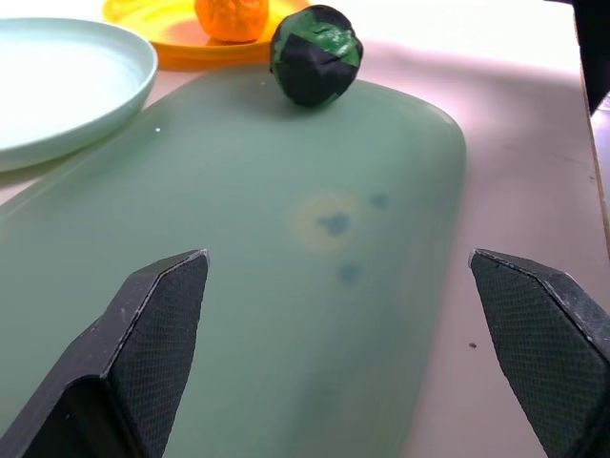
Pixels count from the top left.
depth to the spot at column 206, row 98 ... 27.4 centimeters
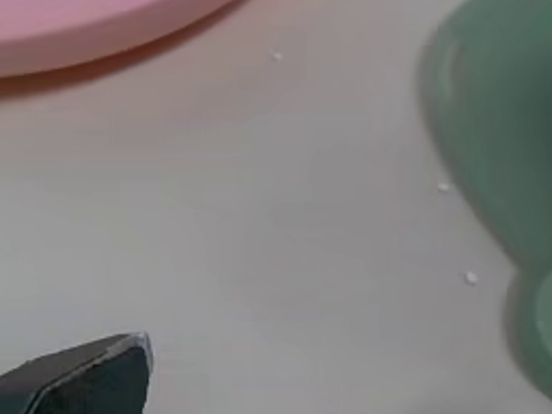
depth to the spot at column 376, row 121 ... 20.6 centimeters
